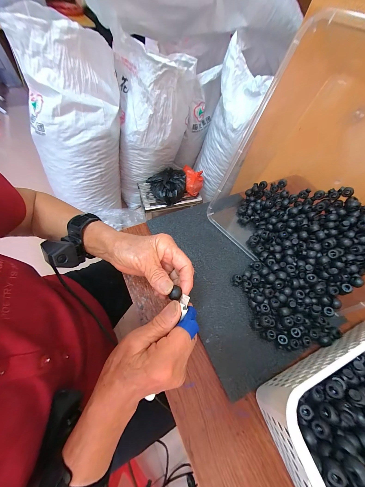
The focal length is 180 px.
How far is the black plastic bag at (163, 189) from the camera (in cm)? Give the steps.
Endpoints: (151, 192), (185, 175)
Actual span ~ 18.7 cm
Span in pixels = sqrt((185 - 151)**2 + (192 - 175)**2) = 38 px
Depth = focal length * actual span / span in pixels = 180 * 18.7 / 38 = 88.6 cm
